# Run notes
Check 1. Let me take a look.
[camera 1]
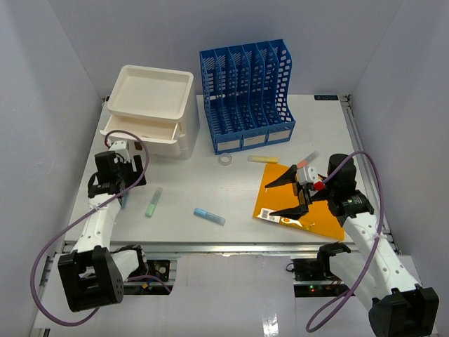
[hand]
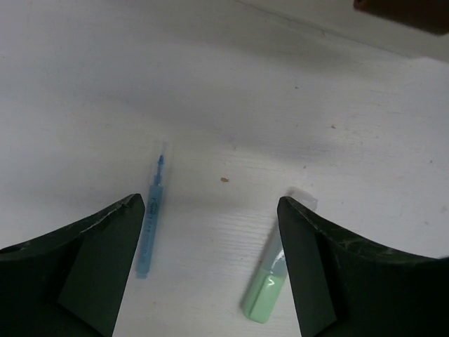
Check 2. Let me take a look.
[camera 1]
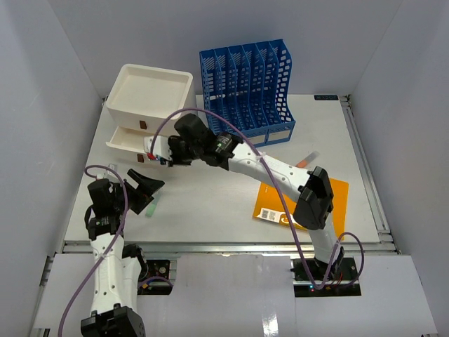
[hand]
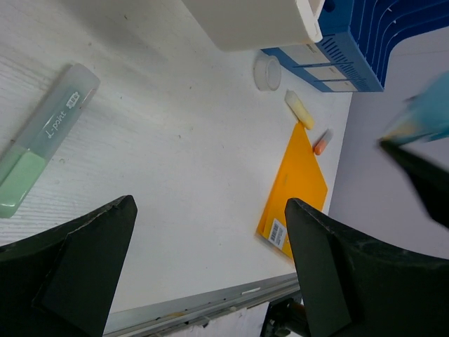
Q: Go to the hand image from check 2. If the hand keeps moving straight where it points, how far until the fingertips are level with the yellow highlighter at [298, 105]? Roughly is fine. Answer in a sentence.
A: The yellow highlighter at [298, 105] lies ahead of the gripper tips, along the gripper axis, by 33 cm.
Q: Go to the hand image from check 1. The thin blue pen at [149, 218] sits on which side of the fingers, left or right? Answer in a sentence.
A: Compared with the jaws, the thin blue pen at [149, 218] is off to the left.
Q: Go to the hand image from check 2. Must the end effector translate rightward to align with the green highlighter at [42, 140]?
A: no
